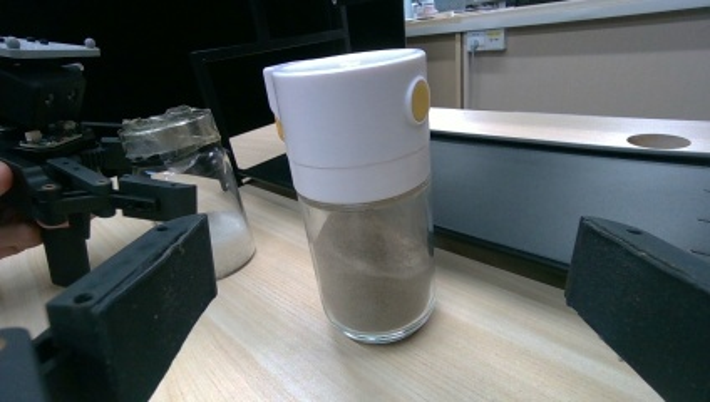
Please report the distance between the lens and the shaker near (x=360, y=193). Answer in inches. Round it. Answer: From the lens, the shaker near (x=360, y=193) is about 6 in away.
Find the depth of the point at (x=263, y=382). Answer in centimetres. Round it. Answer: Along the camera's viewing axis, the point at (x=263, y=382) is 18 cm out.
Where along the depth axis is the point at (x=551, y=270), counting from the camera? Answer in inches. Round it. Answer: The z-distance from the camera to the point at (x=551, y=270) is 8 in.
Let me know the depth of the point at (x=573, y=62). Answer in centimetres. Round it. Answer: From the viewpoint of this photo, the point at (x=573, y=62) is 135 cm away.
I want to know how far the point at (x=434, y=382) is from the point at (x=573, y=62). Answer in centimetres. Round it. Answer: Taking depth into account, the point at (x=434, y=382) and the point at (x=573, y=62) are 154 cm apart.
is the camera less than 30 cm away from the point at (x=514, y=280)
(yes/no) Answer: yes
